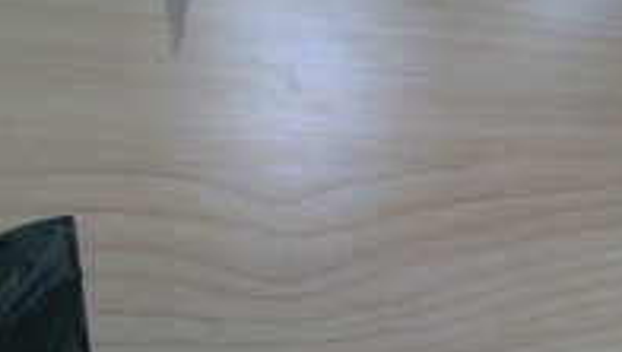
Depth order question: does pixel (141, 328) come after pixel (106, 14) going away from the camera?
No
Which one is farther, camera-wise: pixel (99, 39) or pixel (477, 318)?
Pixel (99, 39)
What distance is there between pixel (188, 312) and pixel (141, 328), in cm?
1.1 centimetres
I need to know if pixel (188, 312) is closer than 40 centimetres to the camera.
Yes
